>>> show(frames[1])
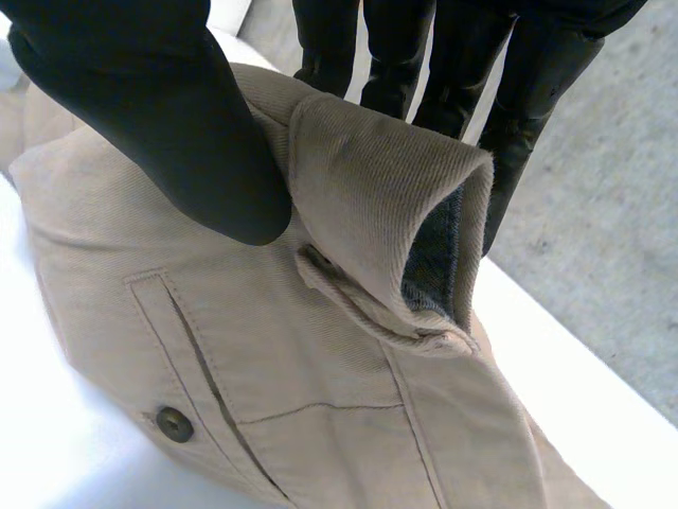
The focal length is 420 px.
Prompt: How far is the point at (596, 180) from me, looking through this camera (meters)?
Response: I'd estimate 0.612 meters.

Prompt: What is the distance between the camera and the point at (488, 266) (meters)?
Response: The depth is 0.688 meters.

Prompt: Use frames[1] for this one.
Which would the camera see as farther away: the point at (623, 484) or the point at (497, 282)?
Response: Farther: the point at (497, 282)

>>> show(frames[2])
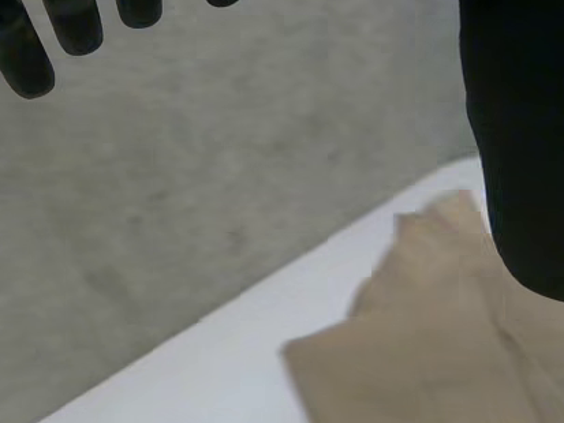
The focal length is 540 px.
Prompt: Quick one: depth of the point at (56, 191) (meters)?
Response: Around 0.588 meters.

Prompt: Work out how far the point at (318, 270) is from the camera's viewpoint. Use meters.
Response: Depth: 0.716 meters.

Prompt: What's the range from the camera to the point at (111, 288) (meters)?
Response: Its depth is about 0.625 meters.

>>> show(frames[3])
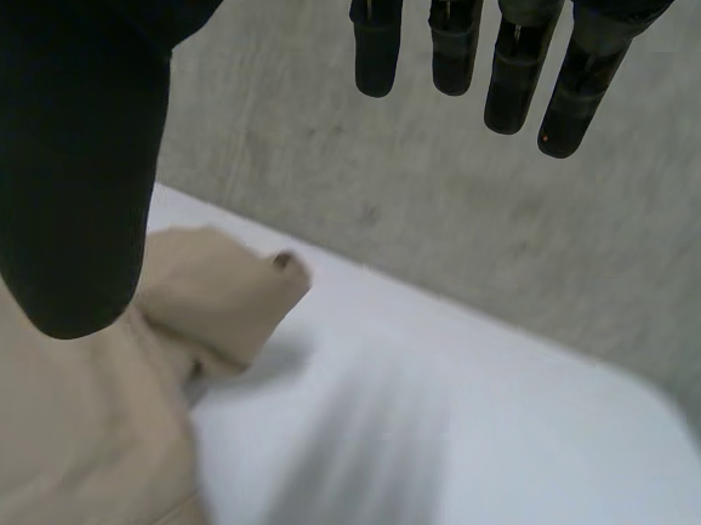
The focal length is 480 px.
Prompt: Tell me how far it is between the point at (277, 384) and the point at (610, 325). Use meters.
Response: Close to 0.447 meters.

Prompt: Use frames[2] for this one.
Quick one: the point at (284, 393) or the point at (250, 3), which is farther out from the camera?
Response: the point at (250, 3)

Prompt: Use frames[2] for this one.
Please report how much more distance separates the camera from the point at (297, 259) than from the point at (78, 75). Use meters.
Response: 0.172 meters behind.

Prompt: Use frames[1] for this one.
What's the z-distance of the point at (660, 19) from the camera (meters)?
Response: 0.548 meters from the camera.

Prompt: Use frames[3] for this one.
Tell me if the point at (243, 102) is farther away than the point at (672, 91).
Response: Yes

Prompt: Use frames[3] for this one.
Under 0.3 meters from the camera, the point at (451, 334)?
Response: No

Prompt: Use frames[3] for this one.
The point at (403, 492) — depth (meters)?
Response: Approximately 0.347 meters.

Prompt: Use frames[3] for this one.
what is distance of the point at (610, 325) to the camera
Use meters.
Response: About 0.611 meters.

